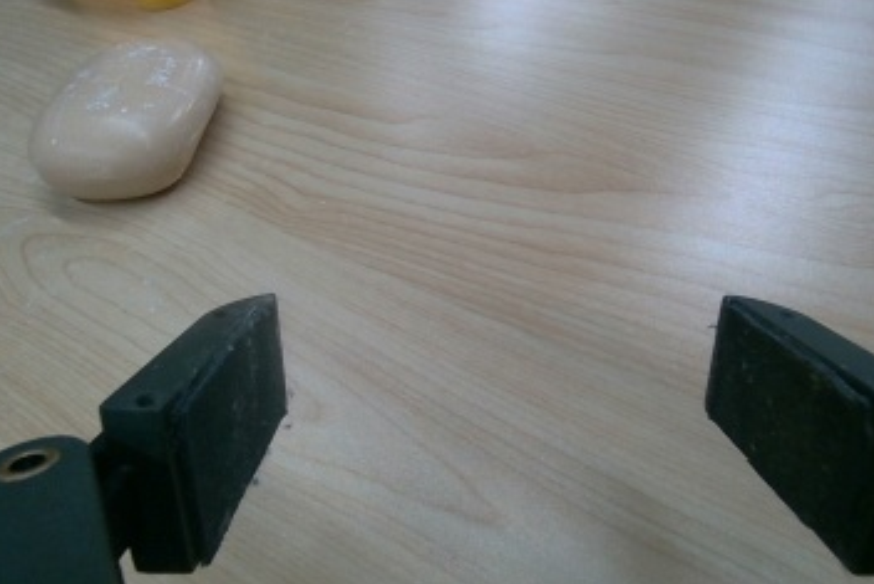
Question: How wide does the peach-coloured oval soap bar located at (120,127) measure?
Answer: 4.9 cm

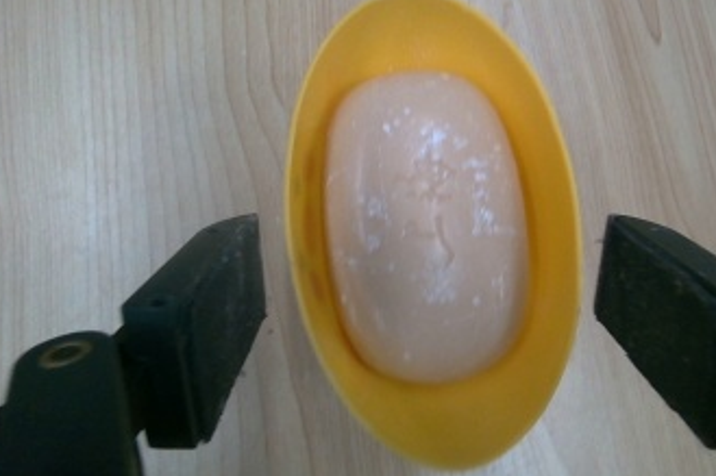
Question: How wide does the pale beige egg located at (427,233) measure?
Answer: 5.3 cm

